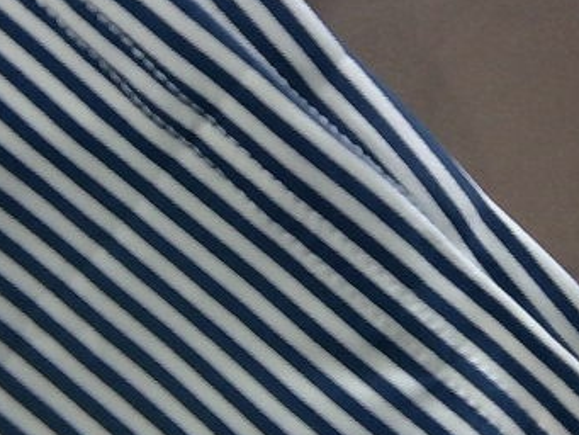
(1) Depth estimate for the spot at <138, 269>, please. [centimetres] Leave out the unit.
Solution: 14.6
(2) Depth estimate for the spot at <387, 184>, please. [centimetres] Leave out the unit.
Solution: 14.5
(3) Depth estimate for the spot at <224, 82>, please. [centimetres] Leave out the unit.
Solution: 14.3
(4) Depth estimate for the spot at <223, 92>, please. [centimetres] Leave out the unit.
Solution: 14.3
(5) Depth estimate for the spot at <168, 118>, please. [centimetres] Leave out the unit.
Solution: 14.5
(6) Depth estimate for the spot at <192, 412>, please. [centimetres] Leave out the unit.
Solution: 14.5
